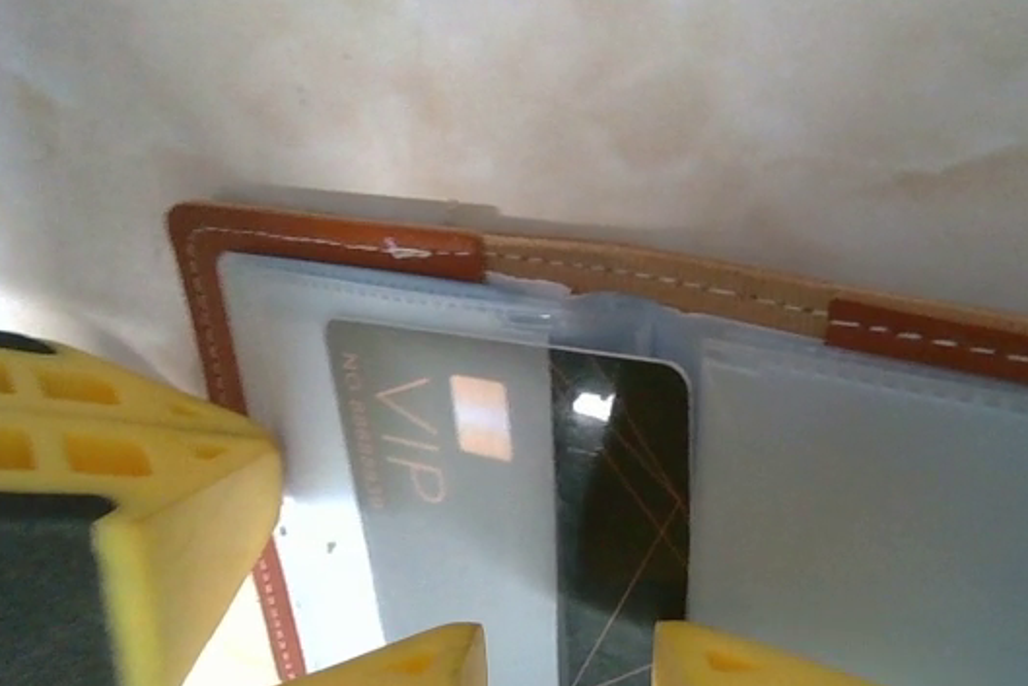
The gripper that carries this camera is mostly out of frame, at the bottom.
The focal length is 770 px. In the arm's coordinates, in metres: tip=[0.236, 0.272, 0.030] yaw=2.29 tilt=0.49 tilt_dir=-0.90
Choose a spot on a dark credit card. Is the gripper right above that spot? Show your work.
Dark credit card: at (616, 479)
Spot straight below the gripper: (615, 594)
Error right in the picture ≈ 0.000 m
Error up in the picture ≈ 0.018 m
Picture right, in the arm's axes = (cos(yaw), sin(yaw)) = (cos(2.29), sin(2.29)) = (-0.659, 0.752)
Picture up, in the arm's axes = (-sin(yaw), cos(yaw)) = (-0.752, -0.659)
Move = error right * picture right + error up * picture up = 0.000 * (-0.659, 0.752) + 0.018 * (-0.752, -0.659) = (-0.014, -0.012) m
Target = tip + move = (0.236, 0.272) + (-0.014, -0.012) = (0.222, 0.260) m
Distance to move = sqrt((-0.014)^2 + (-0.012)^2) = 0.018 m
Lined up (within 0.02 m)? 0.018 < 0.02, so yes
